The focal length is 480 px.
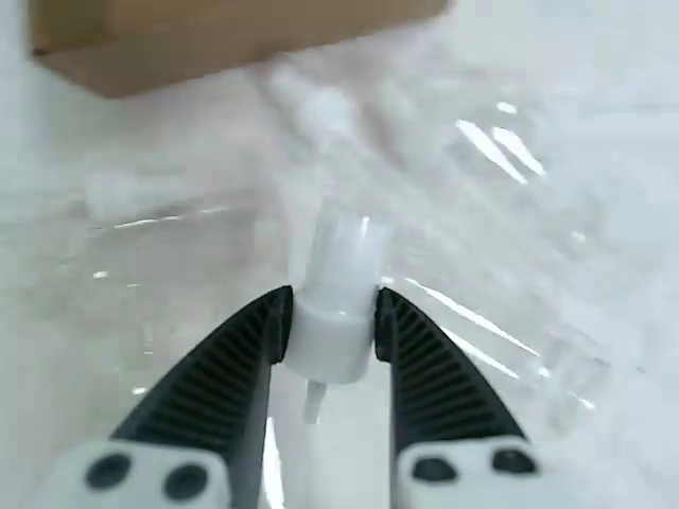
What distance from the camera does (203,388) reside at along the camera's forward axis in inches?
3.77

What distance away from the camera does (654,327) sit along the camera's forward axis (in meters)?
0.202

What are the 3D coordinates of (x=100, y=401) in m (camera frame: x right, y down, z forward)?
(-0.116, 0.068, 0.224)

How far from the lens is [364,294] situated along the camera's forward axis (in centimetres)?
13.4

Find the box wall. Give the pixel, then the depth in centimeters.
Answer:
(213, 36), 19.2 centimeters

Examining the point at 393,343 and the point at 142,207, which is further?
the point at 142,207

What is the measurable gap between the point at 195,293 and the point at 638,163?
203 mm

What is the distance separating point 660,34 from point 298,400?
0.737 ft

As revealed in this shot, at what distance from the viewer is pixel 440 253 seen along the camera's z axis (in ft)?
0.693

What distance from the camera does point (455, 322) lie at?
0.210 meters

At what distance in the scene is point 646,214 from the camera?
20.3 centimetres

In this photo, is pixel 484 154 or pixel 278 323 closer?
pixel 278 323

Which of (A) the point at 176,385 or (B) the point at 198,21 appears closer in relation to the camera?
(A) the point at 176,385

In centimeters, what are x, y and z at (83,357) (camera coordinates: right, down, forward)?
(-12.5, 4.8, 22.5)

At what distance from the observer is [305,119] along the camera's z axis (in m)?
0.218

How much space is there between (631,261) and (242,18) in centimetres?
18.7

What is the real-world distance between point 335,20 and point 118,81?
0.097 meters

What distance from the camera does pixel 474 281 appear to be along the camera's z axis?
21.0cm
